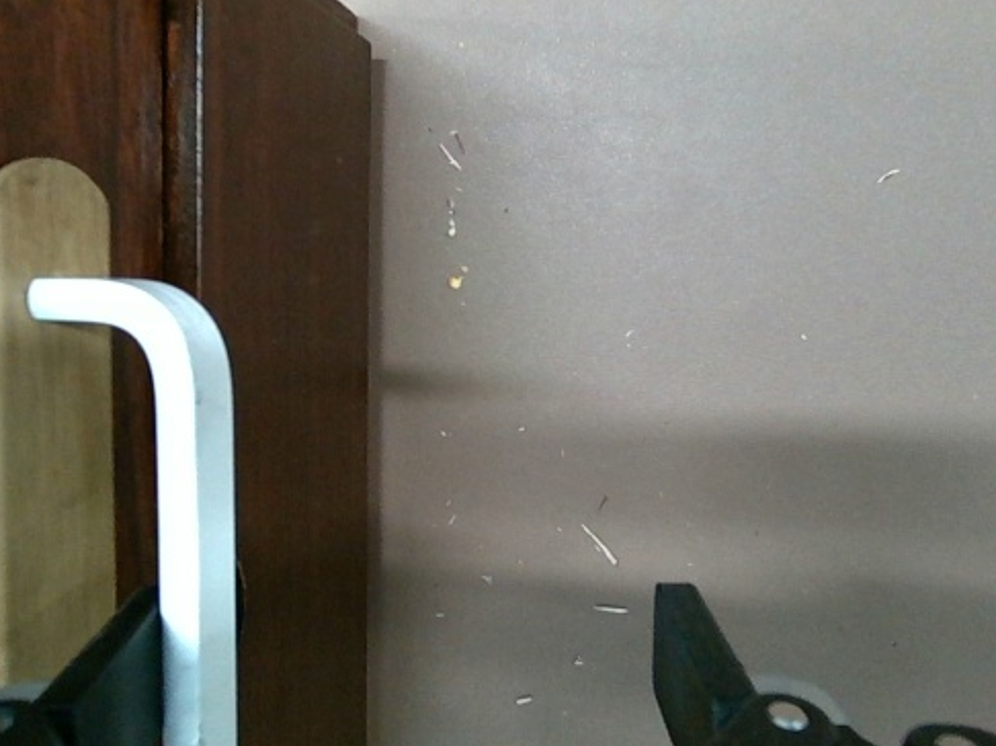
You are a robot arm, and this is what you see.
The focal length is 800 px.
The gripper must shift which way to line up with the white handle, left or right? Tell me briefly. Left, as far as I can tell.
How far does the camera sit from the white handle? Answer in a sentence. It's 133 mm away.
In image space from the wrist cam, does the gripper go up or down toward the white handle? Answer in a sentence. Shift up, then it points at the white handle.
